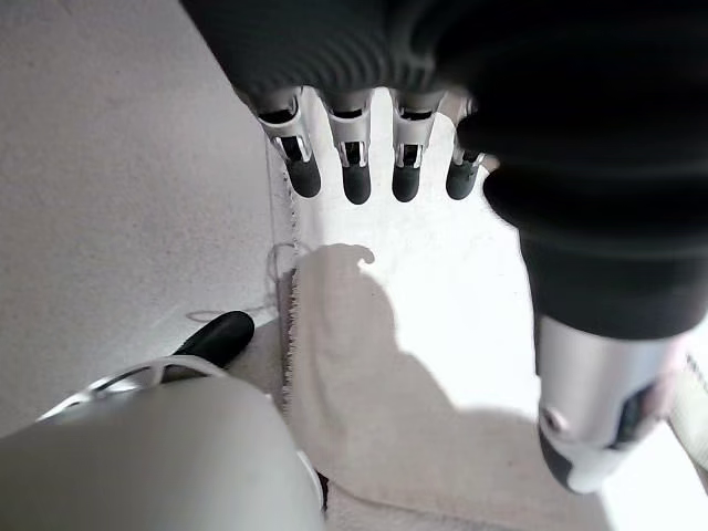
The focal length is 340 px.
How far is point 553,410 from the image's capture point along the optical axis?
0.083 meters

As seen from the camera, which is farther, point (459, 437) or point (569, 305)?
point (459, 437)

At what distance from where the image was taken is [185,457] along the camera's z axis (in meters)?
0.134

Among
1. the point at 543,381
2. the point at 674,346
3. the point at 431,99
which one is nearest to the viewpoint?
the point at 674,346

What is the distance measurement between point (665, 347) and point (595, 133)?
4.1 cm

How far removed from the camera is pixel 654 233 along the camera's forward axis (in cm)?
4.8

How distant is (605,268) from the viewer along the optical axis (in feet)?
0.182

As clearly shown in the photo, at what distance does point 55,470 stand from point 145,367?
0.080 meters

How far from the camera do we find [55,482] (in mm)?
116

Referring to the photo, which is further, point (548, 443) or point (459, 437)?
point (459, 437)

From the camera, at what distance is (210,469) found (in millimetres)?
133

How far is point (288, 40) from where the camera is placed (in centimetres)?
6.2

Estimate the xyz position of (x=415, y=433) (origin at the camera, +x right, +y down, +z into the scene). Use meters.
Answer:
(0.031, 0.085, 0.199)

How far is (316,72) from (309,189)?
113 millimetres

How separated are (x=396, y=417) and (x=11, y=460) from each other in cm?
16.5

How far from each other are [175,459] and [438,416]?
0.136 metres

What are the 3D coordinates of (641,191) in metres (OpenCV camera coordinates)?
(0.039, -0.013, 0.048)

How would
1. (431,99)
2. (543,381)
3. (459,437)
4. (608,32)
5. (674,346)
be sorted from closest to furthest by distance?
1. (608,32)
2. (674,346)
3. (543,381)
4. (431,99)
5. (459,437)

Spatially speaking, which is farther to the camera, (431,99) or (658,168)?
(431,99)

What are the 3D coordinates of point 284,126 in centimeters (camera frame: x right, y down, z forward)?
(-2.7, -5.5, 12.1)

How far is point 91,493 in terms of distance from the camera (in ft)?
0.380

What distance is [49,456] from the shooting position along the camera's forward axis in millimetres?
123
